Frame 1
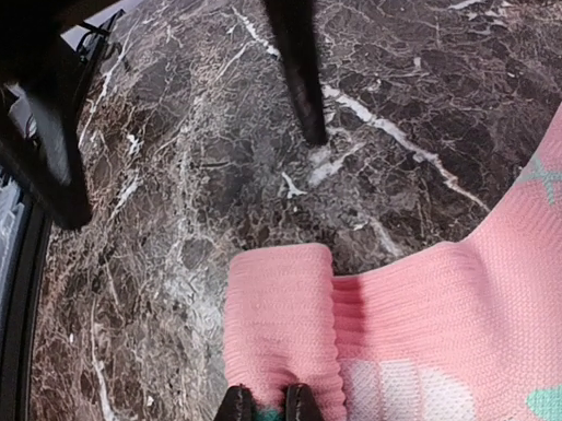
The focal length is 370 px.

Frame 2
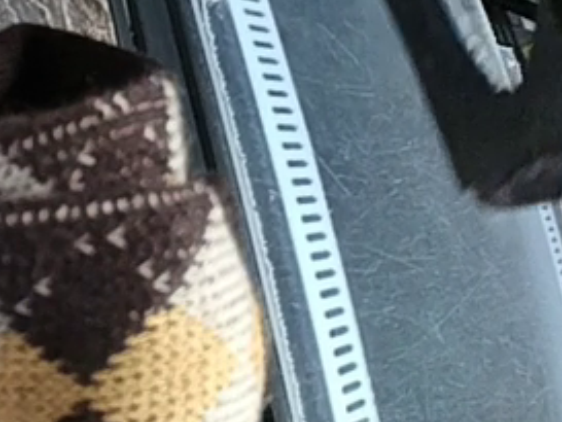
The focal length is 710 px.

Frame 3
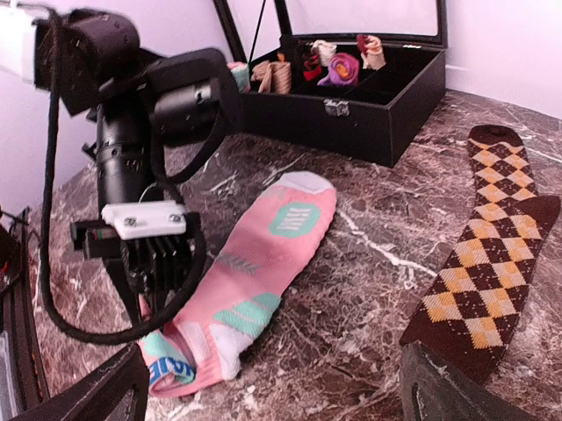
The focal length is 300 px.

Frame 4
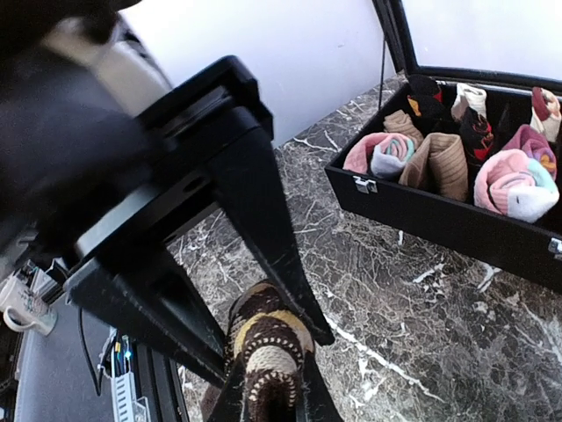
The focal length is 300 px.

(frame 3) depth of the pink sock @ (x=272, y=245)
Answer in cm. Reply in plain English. Measured from the camera, the pink sock @ (x=272, y=245) is 27.3 cm away.
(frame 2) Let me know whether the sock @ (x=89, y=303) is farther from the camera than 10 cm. nope
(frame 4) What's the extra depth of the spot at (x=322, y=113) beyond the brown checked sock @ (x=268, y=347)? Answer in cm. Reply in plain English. The extra depth of the spot at (x=322, y=113) over the brown checked sock @ (x=268, y=347) is 60.3 cm.
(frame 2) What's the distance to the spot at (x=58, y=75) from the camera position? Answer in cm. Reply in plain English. From the lens, the spot at (x=58, y=75) is about 8.8 cm away.
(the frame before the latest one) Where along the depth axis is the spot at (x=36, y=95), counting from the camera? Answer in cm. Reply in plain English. The camera's distance to the spot at (x=36, y=95) comes out to 50.7 cm.
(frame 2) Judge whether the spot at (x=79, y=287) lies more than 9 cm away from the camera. nope
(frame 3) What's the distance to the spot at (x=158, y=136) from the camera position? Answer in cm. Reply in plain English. The depth of the spot at (x=158, y=136) is 21.1 cm.
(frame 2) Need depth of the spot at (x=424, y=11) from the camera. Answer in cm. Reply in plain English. From where the picture was taken, the spot at (x=424, y=11) is about 10.8 cm away.
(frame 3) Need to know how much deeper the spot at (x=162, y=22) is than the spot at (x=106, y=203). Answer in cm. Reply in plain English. The depth gap between the spot at (x=106, y=203) and the farther spot at (x=162, y=22) is 45.3 cm.
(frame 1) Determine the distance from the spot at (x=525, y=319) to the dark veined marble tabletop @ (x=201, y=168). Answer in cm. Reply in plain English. The actual distance between the spot at (x=525, y=319) and the dark veined marble tabletop @ (x=201, y=168) is close to 15.9 cm.
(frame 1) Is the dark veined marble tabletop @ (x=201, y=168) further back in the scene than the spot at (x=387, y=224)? yep
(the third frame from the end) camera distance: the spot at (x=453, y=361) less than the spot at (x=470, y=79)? nope
